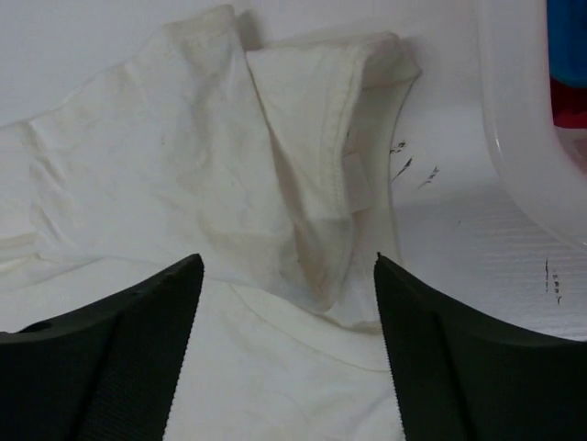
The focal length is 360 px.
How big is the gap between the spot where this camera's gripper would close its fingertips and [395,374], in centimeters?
5.8

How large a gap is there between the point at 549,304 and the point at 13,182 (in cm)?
37.4

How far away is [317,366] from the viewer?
0.714ft

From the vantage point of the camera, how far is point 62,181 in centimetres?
25.3

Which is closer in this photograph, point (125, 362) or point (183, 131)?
point (125, 362)

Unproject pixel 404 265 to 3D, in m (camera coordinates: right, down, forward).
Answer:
(0.055, 0.025, 0.194)

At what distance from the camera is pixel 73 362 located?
2.62 inches

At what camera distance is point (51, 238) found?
0.875 ft

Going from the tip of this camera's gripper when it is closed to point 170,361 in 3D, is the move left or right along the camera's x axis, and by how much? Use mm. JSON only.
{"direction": "left", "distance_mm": 36}

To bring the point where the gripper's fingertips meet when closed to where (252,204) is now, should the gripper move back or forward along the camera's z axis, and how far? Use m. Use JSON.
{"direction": "forward", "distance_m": 0.053}

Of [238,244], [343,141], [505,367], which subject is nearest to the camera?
[505,367]

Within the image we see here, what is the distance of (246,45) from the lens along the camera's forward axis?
0.21 meters

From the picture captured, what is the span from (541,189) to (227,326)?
201 millimetres

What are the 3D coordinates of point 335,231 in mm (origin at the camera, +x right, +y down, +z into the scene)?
(18, 8, 196)

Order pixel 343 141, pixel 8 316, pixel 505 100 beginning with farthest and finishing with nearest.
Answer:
pixel 8 316 → pixel 343 141 → pixel 505 100

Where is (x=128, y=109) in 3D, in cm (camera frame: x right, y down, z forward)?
(-10.8, -6.7, 22.3)

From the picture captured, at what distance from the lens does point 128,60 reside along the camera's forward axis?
217 mm

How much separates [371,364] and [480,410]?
0.15m

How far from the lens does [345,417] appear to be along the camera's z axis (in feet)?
0.71

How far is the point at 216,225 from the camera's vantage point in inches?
8.19

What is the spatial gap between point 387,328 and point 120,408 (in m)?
0.09

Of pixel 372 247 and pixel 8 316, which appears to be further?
pixel 8 316

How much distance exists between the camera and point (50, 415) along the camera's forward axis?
0.06 m

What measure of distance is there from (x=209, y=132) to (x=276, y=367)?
150 millimetres

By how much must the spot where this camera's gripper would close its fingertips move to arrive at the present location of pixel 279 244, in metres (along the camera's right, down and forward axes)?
(-0.006, -0.005, 0.044)
